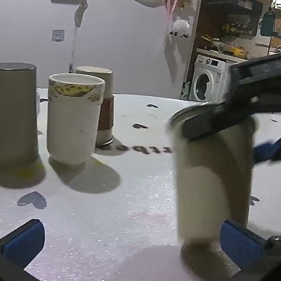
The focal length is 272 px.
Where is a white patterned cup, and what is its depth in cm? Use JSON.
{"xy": [75, 118], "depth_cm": 29.1}
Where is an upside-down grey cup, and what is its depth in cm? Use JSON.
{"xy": [9, 118], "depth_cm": 28.1}
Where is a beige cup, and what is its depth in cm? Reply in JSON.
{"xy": [208, 181], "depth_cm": 18.3}
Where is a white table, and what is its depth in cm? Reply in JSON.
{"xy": [118, 199], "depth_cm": 27.9}
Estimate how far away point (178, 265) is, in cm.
20.5
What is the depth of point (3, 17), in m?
1.02
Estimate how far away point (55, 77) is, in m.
0.30
